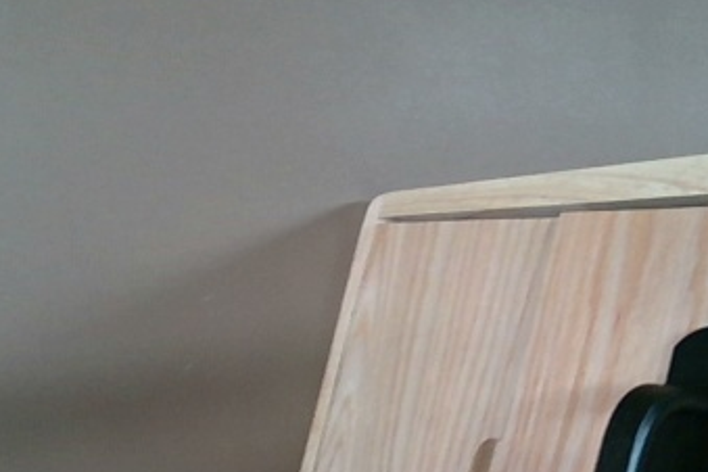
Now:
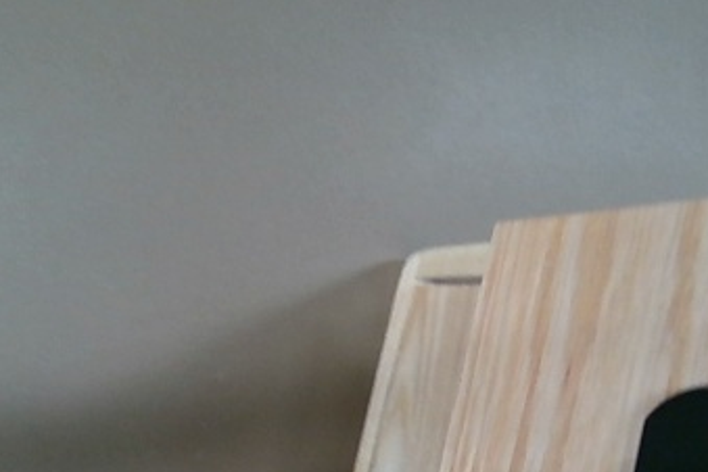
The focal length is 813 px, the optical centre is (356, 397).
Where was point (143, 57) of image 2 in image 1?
[141, 13]
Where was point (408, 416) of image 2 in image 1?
[368, 336]
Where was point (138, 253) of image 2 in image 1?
[136, 187]
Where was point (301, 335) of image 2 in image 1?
[277, 264]
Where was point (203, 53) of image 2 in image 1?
[194, 11]
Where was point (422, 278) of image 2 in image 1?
[384, 218]
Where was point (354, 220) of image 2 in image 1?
[324, 164]
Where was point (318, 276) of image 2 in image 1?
[292, 213]
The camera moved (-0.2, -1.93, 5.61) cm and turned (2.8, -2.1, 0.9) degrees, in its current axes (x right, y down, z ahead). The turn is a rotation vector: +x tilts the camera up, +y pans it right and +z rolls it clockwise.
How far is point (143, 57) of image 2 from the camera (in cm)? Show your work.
In image 1: (141, 13)
Lens distortion: small
With the camera's turn undone = (141, 13) rotated by (-2.8, 2.1, -0.9) degrees = (171, 67)
Parallax in x = 171 − 143 = 28 px
Pixels from centre = 171 − 356 = -185 px
Depth = (focal length × move right − pixels from centre × move ahead) / parallax = (813 × (-0.2) − (-185) × 5.61) / 28 = (-162.6 − (-1037.85)) / 28 = 875.25 / 28 = 31.3 cm
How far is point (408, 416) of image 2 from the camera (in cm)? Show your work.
In image 1: (368, 336)
Lens distortion: small
With the camera's turn undone = (368, 336) rotated by (-2.8, 2.1, -0.9) degrees = (397, 375)
Parallax in y = 375 − 416 = -41 px
Pixels from centre = 375 − 397 = -22 px
Depth = (focal length × move down − pixels from centre × move ahead) / parallax = (813 × (-1.93) − (-22) × 5.61) / (-41) = (-1569.09 − (-123.42)) / (-41) = -1445.67 / (-41) = 35.3 cm
